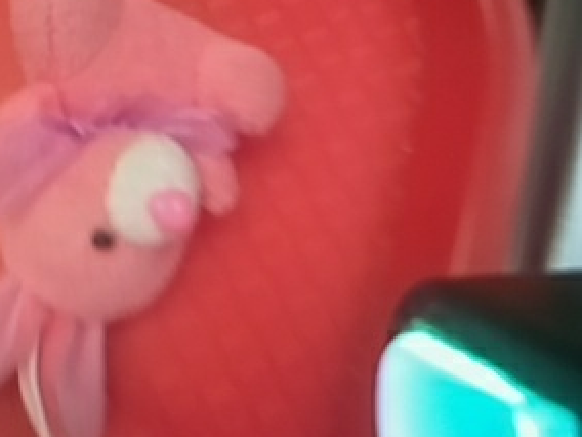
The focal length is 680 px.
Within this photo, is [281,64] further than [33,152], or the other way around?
[281,64]

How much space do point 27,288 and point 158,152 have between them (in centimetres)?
3.4

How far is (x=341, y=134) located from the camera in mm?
157

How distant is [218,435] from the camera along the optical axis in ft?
0.465

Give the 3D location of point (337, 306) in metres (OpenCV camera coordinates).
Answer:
(0.010, 0.019, 0.152)

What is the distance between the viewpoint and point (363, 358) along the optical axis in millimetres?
152

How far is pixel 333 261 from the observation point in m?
0.153

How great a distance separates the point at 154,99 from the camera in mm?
120

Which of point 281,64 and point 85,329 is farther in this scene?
point 281,64

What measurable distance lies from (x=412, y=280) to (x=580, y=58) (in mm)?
63

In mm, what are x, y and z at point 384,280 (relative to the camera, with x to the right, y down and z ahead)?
(20, 13, 156)

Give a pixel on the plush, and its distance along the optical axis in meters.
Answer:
(99, 200), 0.110 meters

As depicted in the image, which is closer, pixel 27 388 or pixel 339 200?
pixel 27 388

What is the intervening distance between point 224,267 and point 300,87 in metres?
0.044

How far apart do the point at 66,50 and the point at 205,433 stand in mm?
81

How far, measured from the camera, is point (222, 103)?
0.124 metres

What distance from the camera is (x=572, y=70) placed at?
16.2 centimetres

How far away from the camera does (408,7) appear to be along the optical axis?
164mm
